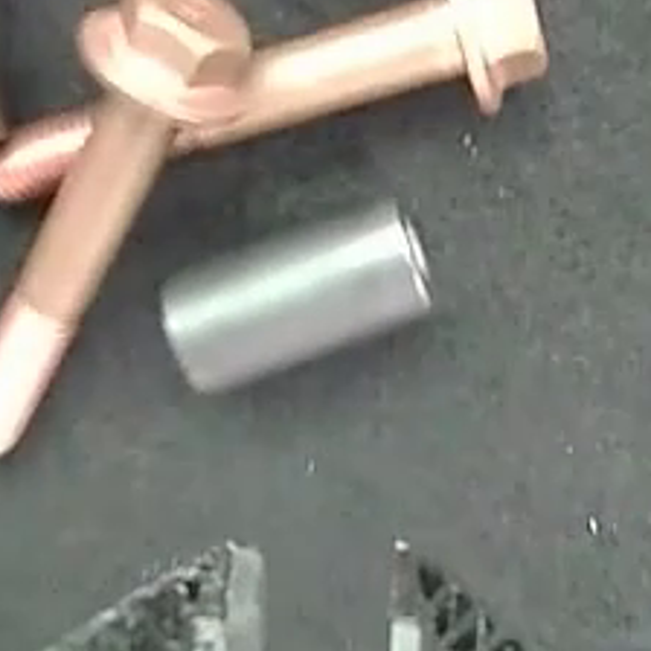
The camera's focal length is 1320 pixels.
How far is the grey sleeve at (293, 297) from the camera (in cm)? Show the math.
True span ≈ 3.9 cm
Endpoints: (167, 345), (423, 249)
Span in the image = sqrt((423 - 167)^2 + (345 - 249)^2) = 273 px
Depth = focal length * true span / span in the image = 1320 * 3.9 / 273 = 18.9 cm
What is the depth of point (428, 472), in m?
0.21
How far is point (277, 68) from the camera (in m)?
0.18
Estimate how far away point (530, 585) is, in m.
0.22
